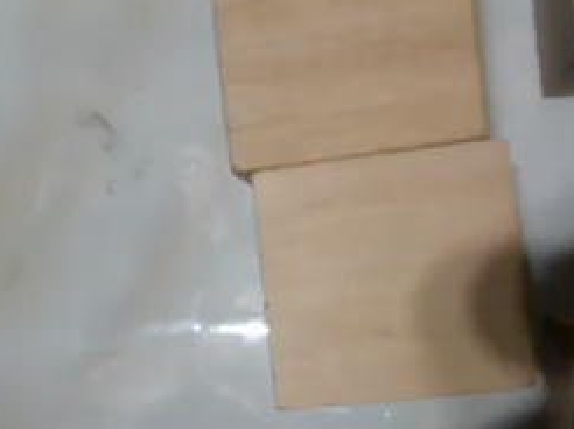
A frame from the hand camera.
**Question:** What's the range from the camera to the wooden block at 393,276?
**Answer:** 204 mm

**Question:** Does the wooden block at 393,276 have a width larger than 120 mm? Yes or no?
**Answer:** no

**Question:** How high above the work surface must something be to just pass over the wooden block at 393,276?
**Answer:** 49 mm

